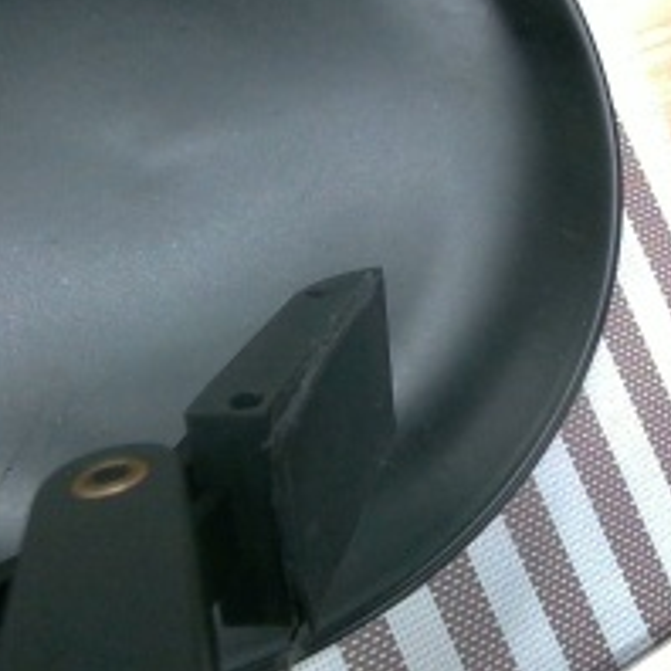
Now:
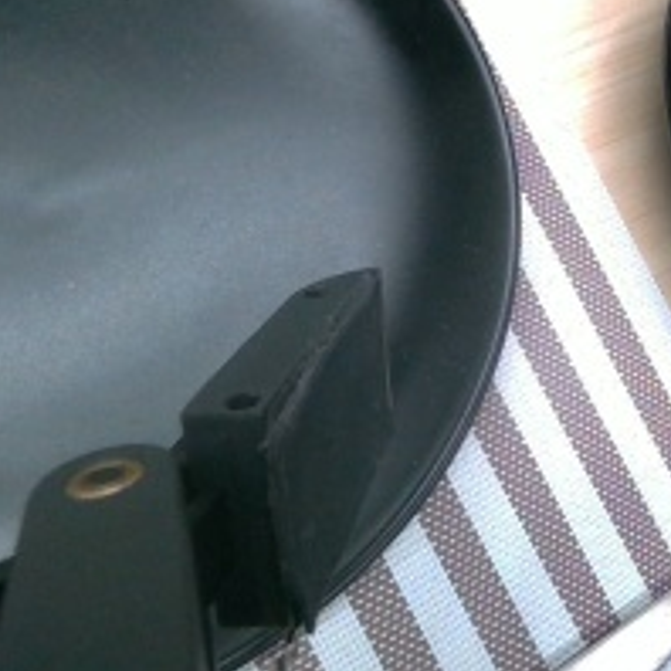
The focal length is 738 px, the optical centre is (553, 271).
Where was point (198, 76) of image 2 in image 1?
[306, 42]
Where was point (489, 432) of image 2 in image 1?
[570, 421]
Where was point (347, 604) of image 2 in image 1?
[428, 594]
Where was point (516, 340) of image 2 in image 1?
[600, 331]
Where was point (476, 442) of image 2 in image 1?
[556, 430]
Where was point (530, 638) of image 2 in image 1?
[600, 632]
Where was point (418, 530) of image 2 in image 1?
[501, 521]
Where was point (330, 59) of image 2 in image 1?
[436, 34]
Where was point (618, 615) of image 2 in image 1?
out of view
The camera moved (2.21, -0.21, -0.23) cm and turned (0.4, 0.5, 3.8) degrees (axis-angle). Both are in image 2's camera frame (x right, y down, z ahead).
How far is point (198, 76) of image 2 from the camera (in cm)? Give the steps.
In image 1: (306, 42)
Lens distortion: small
With the camera's turn undone = (306, 42) rotated by (-0.4, -0.5, -3.8) degrees = (285, 64)
Disparity in x = 285 - 198 = 87 px
Pixels from centre = 285 - 553 = -268 px
Depth = (focal length * move right - pixels from centre * move ahead) / disparity = (738 * 2.21 - (-268) * (-0.23)) / 87 = (1630.98 - 61.64) / 87 = 1569.34 / 87 = 18.0 cm
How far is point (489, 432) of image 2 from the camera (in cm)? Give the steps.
In image 1: (570, 421)
Lens distortion: small
With the camera's turn undone = (570, 421) rotated by (-0.4, -0.5, -3.8) degrees = (574, 425)
Disparity in x = 574 - 489 = 85 px
Pixels from centre = 574 - 553 = 21 px
Depth = (focal length * move right - pixels from centre * move ahead) / disparity = (738 * 2.21 - 21 * (-0.23)) / 85 = (1630.98 - (-4.83)) / 85 = 1635.81 / 85 = 19.2 cm
